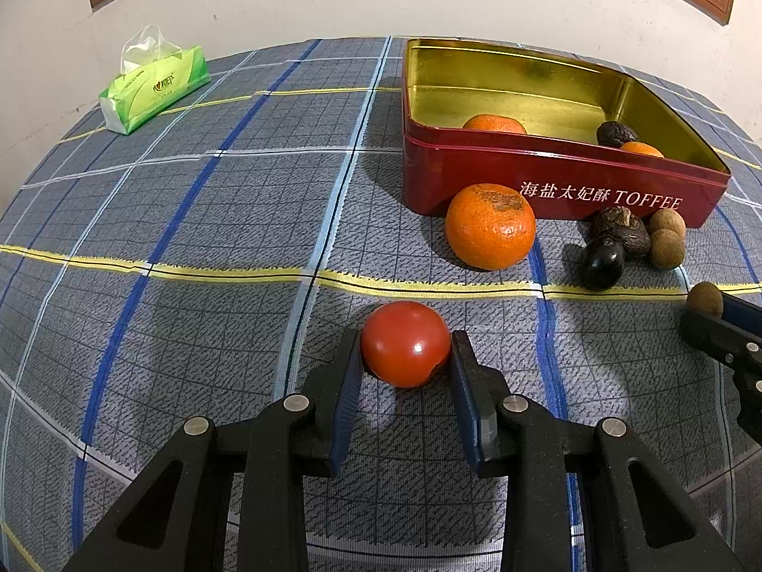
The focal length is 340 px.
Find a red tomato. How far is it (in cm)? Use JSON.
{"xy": [405, 337], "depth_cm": 10.4}
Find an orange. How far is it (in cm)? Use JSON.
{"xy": [490, 220], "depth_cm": 13.6}
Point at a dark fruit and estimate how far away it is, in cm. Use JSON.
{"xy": [602, 266], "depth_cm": 13.6}
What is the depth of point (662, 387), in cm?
11.0
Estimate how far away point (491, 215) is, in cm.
13.7
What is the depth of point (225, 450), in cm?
6.0
